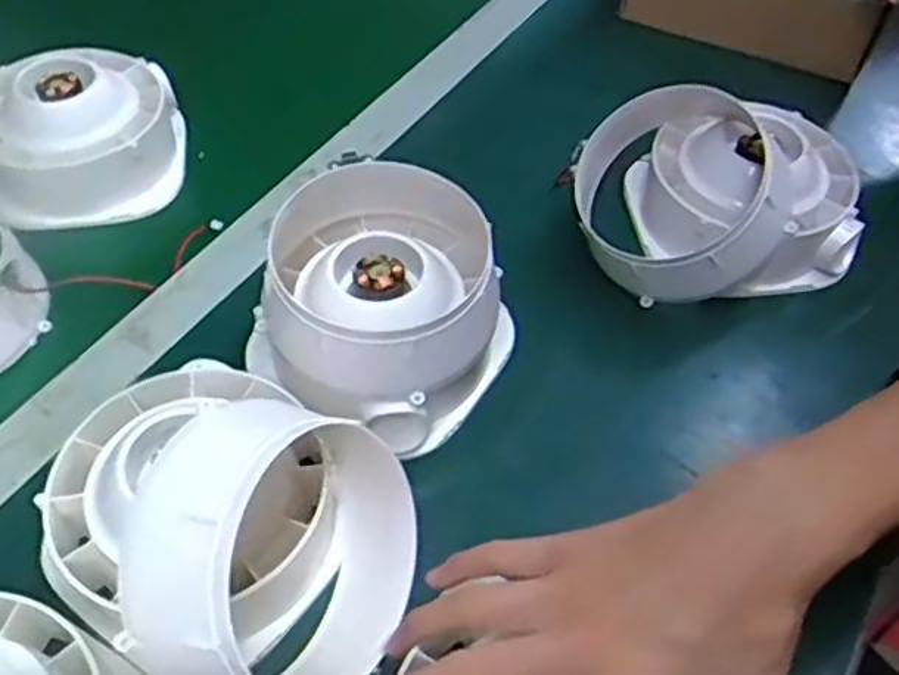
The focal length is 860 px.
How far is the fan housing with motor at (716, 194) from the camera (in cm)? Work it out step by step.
Edges: (573, 191), (860, 191)
True size: about 18.3 cm
Size in the image = 860 - 573 = 287 px
Depth = focal length * true size / size in the image = 860 * 18.3 / 287 = 54.8 cm
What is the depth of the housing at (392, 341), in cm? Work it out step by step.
Edges: (268, 234), (506, 364)
True size: about 15.1 cm
Size in the image = sqrt((506 - 268)^2 + (364 - 234)^2) = 271 px
Depth = focal length * true size / size in the image = 860 * 15.1 / 271 = 47.9 cm
